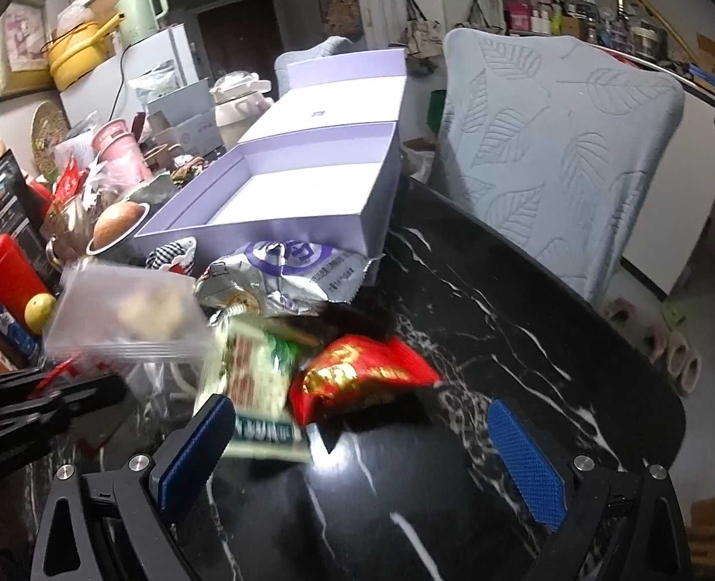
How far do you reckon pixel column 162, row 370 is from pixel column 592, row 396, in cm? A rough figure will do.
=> It's about 24 cm.
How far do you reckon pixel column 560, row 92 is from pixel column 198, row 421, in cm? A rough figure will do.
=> It's about 56 cm.
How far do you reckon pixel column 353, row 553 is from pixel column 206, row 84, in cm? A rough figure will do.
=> It's about 92 cm.
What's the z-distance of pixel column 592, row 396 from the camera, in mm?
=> Around 130 mm.
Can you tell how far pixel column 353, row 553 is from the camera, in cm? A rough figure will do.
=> Close to 10 cm.
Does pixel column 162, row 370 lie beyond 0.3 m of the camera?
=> nope
